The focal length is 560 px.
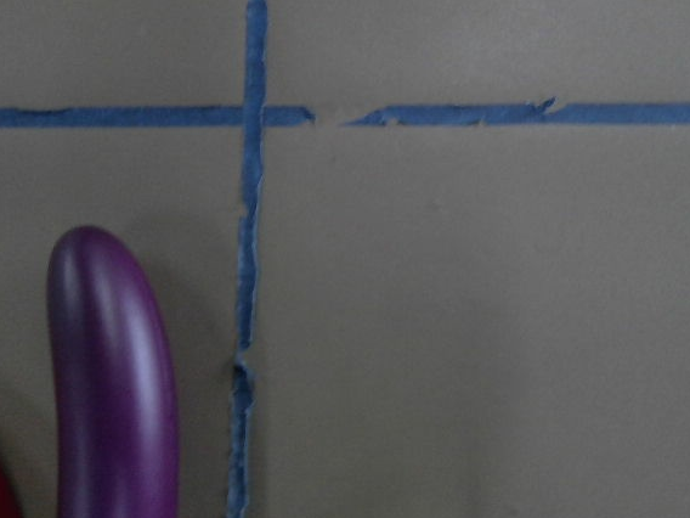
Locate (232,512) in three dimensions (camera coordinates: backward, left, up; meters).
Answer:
(-0.225, 0.045, -0.101)

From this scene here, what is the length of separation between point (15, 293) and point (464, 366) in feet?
0.639

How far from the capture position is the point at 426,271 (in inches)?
9.35

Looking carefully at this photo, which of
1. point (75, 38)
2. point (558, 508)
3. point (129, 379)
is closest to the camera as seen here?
point (129, 379)

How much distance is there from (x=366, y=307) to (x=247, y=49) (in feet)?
0.426

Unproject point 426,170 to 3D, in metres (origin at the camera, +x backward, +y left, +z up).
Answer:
(-0.244, -0.036, 0.038)

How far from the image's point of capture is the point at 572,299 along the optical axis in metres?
0.233

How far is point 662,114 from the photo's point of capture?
0.243 meters

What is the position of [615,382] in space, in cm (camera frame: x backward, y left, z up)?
(-22.8, -10.9, -5.0)

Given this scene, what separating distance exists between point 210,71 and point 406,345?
15.1cm

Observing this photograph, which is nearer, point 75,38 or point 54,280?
point 54,280

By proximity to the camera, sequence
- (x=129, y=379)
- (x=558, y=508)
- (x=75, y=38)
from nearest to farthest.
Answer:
(x=129, y=379) < (x=558, y=508) < (x=75, y=38)

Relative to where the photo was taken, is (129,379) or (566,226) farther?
(566,226)

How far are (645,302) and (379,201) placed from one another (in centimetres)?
11.8

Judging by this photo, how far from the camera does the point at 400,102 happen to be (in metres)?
0.249

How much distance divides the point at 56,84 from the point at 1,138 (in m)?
0.035

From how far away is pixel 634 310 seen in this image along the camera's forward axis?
0.232m

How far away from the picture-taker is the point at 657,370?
8.97 inches

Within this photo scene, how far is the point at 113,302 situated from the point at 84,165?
0.259 ft

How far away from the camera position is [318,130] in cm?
24.9

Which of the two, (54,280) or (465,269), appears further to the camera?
(465,269)

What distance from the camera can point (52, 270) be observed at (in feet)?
0.708

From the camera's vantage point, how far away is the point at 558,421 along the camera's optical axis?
226mm
